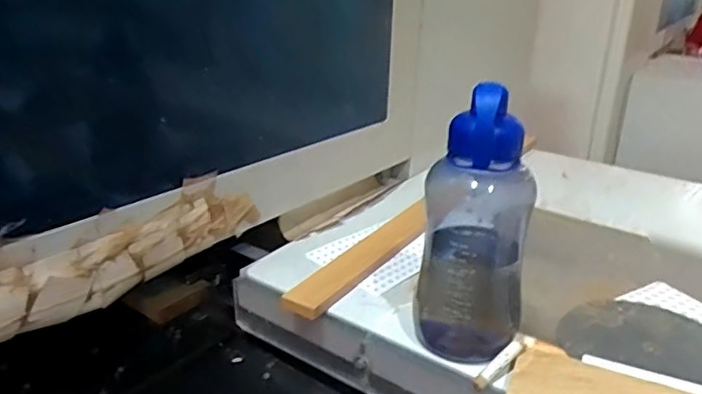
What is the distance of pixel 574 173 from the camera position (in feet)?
3.353

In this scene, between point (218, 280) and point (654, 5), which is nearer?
point (218, 280)

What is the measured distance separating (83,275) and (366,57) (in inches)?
25.59

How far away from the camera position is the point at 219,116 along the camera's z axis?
4.150ft

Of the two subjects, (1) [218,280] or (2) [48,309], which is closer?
(2) [48,309]

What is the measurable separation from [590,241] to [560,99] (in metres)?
0.999

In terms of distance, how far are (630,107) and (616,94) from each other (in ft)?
1.596

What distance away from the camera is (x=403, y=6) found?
814mm

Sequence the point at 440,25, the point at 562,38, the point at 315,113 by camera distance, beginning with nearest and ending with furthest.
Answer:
the point at 440,25 → the point at 315,113 → the point at 562,38

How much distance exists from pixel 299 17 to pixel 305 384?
527mm

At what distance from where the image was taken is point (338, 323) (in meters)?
0.653

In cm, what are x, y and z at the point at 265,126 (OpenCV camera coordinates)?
(-18.8, -15.4, 128.1)

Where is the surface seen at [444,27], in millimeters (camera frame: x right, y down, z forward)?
(145, -263, 903)

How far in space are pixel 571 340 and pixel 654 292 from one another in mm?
156

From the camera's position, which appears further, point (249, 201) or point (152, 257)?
point (249, 201)

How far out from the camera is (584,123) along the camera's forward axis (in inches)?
69.69

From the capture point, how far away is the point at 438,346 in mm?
611

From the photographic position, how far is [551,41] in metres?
1.617

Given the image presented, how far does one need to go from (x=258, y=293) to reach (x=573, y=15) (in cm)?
129.0

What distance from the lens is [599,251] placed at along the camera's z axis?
0.809 metres

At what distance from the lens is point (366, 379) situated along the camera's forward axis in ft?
2.106

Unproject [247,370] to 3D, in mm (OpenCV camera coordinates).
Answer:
(-128, 213, 717)

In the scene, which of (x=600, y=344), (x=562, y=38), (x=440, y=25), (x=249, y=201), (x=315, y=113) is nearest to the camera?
(x=600, y=344)
